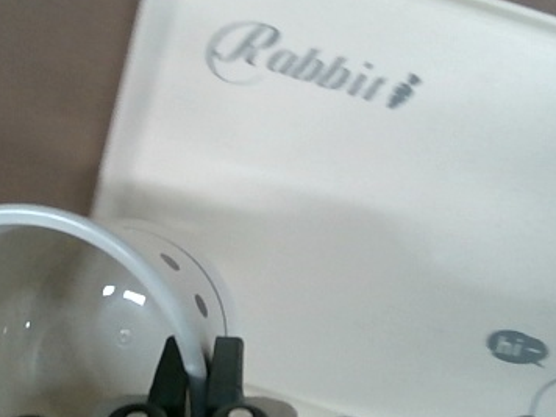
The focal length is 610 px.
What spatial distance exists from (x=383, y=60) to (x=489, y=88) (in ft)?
0.146

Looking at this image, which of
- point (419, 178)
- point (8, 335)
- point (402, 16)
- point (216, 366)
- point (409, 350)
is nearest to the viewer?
point (216, 366)

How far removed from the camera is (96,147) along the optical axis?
0.266 meters

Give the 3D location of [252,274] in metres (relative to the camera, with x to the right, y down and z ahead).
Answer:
(-0.012, 0.029, 0.278)

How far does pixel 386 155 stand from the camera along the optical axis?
10.16 inches

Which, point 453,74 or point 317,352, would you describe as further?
point 317,352

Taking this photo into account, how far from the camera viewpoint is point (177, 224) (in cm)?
27.1

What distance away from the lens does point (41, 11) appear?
0.810 ft

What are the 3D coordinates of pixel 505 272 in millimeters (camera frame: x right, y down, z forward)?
(99, 28, 274)

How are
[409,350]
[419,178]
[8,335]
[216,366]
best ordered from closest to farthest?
[216,366] → [8,335] → [419,178] → [409,350]

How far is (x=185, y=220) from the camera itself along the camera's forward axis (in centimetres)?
27.1

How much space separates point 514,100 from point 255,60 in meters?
0.107

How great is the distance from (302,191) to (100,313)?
98mm

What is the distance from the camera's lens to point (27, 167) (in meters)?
0.271

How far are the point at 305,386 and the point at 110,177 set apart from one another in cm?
13.5

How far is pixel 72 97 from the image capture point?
0.259m

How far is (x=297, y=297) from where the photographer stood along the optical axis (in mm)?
281

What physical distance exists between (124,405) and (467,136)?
0.603ft

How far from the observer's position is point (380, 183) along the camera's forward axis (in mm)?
262

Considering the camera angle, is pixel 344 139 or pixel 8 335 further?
pixel 344 139

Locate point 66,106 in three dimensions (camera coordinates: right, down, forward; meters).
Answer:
(-0.094, -0.045, 0.260)

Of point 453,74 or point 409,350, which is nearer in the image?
point 453,74

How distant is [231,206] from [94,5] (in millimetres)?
104
